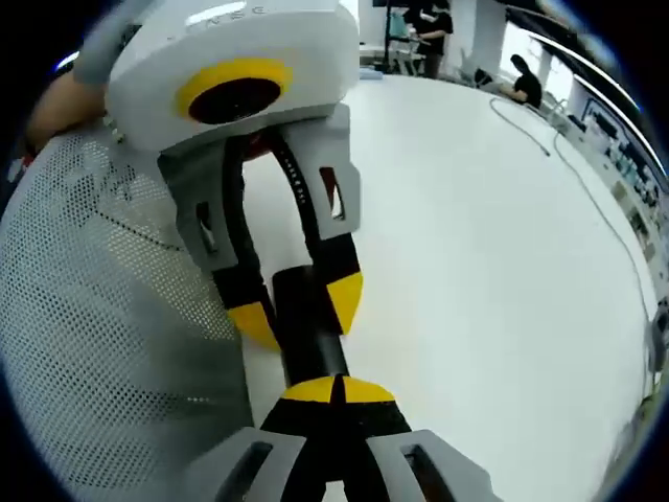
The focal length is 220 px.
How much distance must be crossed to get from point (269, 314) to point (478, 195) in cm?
24.6

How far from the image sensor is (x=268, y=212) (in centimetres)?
20.7

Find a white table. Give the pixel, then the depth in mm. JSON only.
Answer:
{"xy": [491, 272], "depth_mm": 160}

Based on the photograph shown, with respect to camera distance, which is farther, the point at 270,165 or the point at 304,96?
the point at 270,165

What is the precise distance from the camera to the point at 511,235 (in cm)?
17.7

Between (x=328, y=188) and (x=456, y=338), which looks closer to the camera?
(x=328, y=188)

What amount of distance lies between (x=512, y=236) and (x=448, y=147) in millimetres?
164

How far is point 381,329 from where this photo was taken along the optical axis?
14.8 cm

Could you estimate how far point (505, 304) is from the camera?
0.476 ft

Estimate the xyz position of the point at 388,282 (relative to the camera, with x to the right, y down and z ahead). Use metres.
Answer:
(0.040, 0.010, 0.164)

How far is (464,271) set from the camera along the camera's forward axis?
16.3 cm

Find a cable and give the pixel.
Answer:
(585, 189)

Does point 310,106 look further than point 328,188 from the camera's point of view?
No

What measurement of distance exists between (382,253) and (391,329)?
62mm

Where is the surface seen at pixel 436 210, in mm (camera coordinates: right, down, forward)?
(99, -58, 195)

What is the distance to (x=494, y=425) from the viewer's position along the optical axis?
10.1cm

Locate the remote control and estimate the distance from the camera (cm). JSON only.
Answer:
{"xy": [305, 319], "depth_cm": 14.0}

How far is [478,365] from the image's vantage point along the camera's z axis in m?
0.127

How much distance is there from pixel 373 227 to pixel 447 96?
0.545 metres

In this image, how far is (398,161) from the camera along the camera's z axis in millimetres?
236
